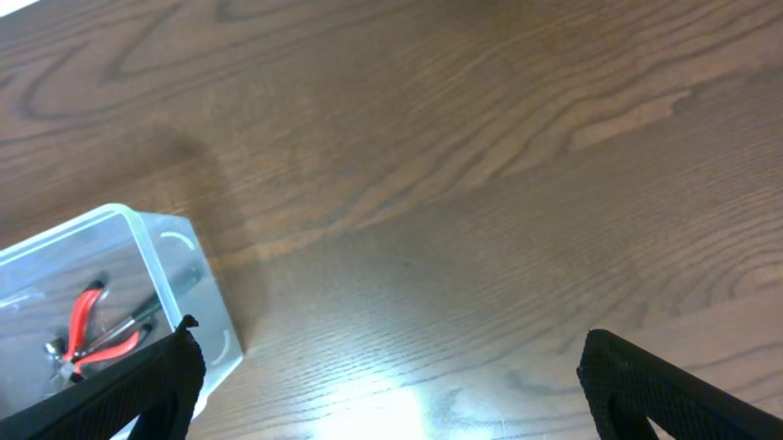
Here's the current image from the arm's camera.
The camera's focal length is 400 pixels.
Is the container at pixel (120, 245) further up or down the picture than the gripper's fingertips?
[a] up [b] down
[a]
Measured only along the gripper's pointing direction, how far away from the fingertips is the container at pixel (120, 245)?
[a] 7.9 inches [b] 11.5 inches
[b]
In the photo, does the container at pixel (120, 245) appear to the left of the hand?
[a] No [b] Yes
[b]
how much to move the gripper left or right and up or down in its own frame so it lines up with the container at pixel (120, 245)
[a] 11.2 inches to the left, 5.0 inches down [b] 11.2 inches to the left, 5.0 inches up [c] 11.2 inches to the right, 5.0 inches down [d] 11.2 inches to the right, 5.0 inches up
[a]
